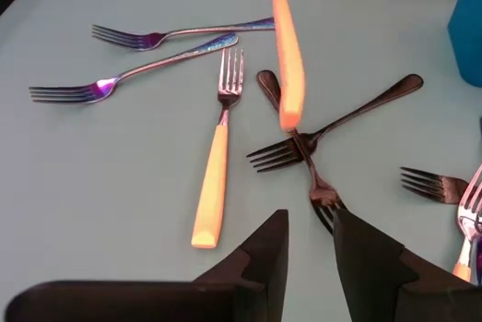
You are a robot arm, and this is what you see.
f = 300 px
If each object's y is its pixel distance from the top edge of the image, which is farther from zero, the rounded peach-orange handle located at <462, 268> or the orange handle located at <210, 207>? the rounded peach-orange handle
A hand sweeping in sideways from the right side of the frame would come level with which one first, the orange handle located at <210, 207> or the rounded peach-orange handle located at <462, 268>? the rounded peach-orange handle
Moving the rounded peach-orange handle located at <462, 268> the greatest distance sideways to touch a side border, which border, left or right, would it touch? left
